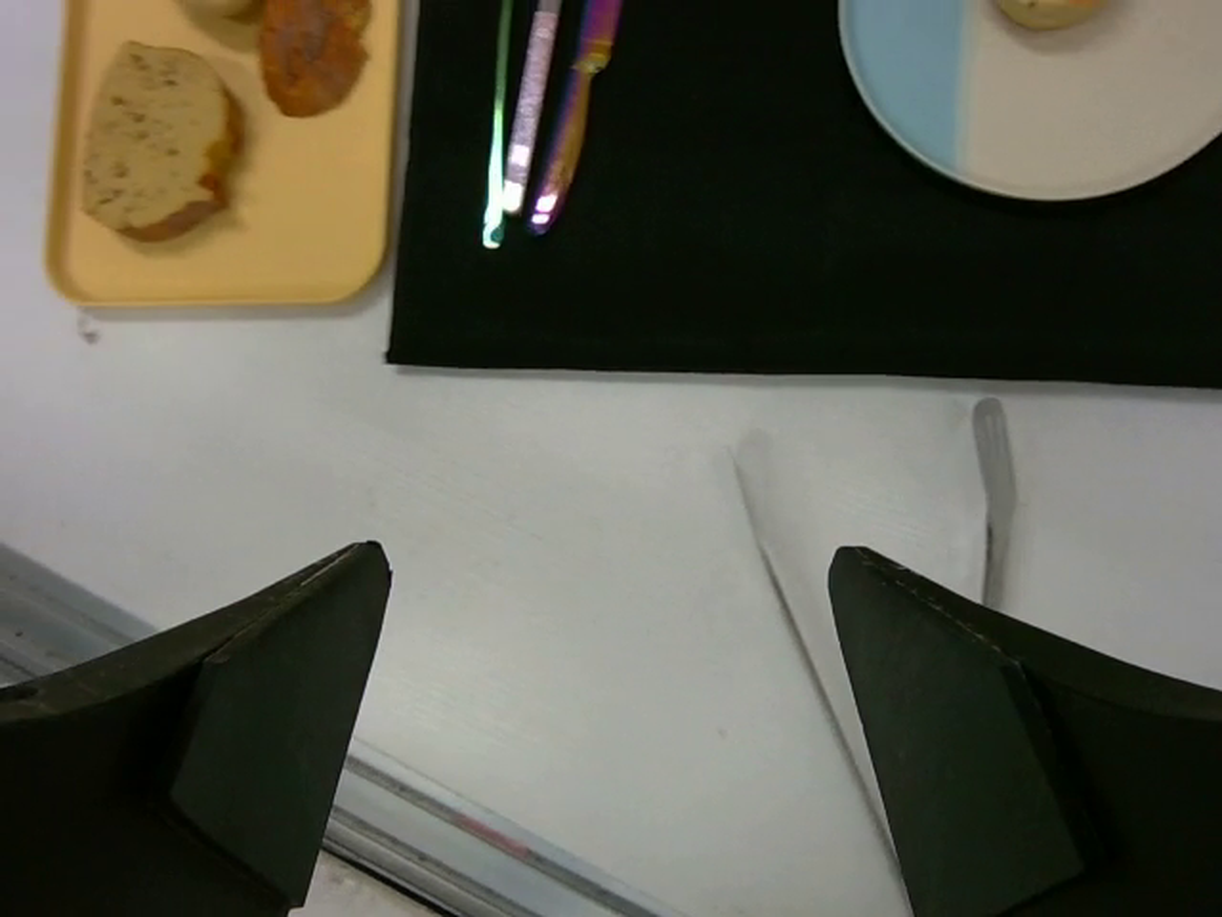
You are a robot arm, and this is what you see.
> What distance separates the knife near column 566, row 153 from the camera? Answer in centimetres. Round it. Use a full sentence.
The knife near column 566, row 153 lies at roughly 41 centimetres from the camera.
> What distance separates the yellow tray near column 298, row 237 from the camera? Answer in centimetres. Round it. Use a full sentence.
The yellow tray near column 298, row 237 lies at roughly 44 centimetres from the camera.
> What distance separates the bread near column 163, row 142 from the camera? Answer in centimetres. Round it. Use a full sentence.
The bread near column 163, row 142 lies at roughly 43 centimetres from the camera.
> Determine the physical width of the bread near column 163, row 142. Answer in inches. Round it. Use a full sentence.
The real width of the bread near column 163, row 142 is roughly 3 inches.
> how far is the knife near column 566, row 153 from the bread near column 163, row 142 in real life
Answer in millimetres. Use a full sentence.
The knife near column 566, row 153 lies at a distance from the bread near column 163, row 142 of about 235 millimetres.
